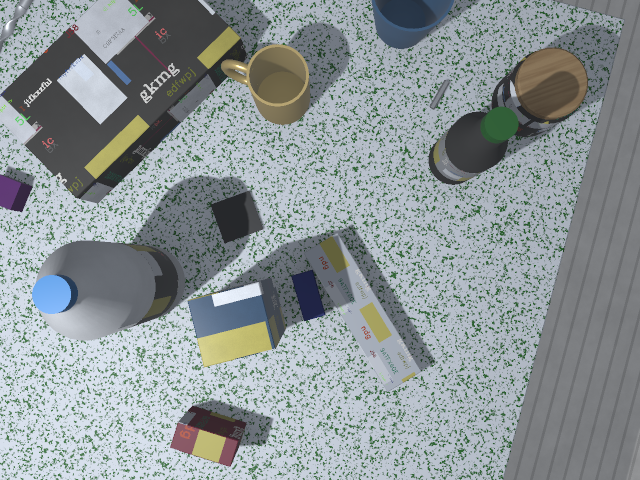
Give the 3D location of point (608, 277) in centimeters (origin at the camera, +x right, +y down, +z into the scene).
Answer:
(71.9, 9.3, 178.7)

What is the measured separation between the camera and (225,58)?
0.806 metres

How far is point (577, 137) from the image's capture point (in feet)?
2.842

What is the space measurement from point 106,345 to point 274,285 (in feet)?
0.707

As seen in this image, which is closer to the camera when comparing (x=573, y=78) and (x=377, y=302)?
(x=573, y=78)

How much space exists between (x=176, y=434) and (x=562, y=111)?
21.07 inches

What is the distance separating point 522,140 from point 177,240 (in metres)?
0.433

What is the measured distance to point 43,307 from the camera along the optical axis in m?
0.550

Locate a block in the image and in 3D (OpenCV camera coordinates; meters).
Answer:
(308, 295), at (-0.013, 0.065, 0.836)

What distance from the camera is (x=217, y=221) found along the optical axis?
85.8 cm

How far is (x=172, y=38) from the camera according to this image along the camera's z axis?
2.595 feet

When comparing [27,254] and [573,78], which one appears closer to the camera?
[573,78]

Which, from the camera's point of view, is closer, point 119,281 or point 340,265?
point 119,281

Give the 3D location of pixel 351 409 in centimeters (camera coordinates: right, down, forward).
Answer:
(3.8, 20.3, 85.7)

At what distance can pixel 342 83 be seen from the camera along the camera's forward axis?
0.868 meters

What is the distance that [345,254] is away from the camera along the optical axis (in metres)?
0.822

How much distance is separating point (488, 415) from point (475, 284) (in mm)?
157

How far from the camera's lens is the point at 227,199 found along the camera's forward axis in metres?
0.859

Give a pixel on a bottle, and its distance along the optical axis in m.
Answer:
[106, 287], 0.599 m
